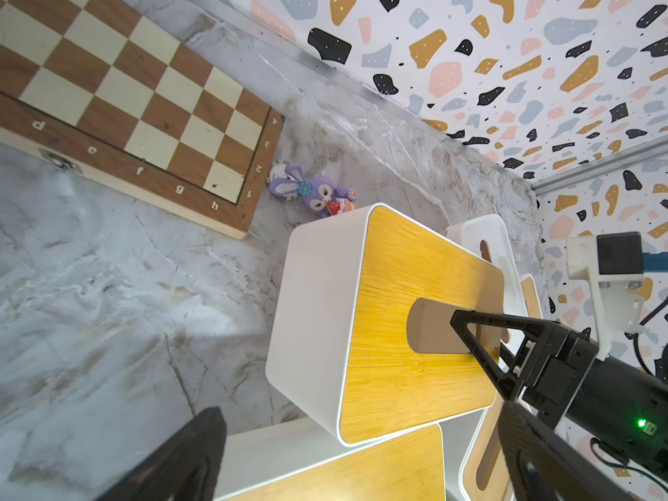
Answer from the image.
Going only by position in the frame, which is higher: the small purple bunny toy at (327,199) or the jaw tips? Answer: the small purple bunny toy at (327,199)
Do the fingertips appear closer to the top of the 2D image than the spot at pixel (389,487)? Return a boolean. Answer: true
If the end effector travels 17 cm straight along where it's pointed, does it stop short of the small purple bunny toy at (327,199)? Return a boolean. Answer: true
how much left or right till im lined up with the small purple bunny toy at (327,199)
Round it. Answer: left by 4 cm
